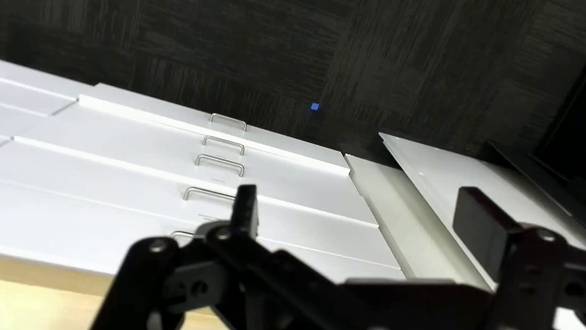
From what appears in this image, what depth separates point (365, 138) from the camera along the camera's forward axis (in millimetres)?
1361

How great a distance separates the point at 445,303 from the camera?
90 millimetres

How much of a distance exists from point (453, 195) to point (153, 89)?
0.98m

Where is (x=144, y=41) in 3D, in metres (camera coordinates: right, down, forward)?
(-0.469, -0.390, 1.155)

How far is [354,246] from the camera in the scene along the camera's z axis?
0.74 m

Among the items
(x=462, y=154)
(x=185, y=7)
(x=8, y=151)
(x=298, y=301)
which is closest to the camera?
(x=298, y=301)

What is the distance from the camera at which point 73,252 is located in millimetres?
495

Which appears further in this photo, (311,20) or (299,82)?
(299,82)

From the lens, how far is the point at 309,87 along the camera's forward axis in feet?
4.14

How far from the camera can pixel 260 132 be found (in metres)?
1.15

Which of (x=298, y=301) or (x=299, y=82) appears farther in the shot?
(x=299, y=82)

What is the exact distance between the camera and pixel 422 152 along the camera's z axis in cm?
129.3

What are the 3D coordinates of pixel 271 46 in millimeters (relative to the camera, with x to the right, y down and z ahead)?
(-70, -387, 1195)

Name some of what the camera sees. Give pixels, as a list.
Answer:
- top handle (182, 235)

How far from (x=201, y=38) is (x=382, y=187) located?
729 mm

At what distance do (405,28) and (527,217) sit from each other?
2.231 ft

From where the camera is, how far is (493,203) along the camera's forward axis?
0.14 meters

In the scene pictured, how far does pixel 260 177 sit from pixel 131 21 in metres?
0.68
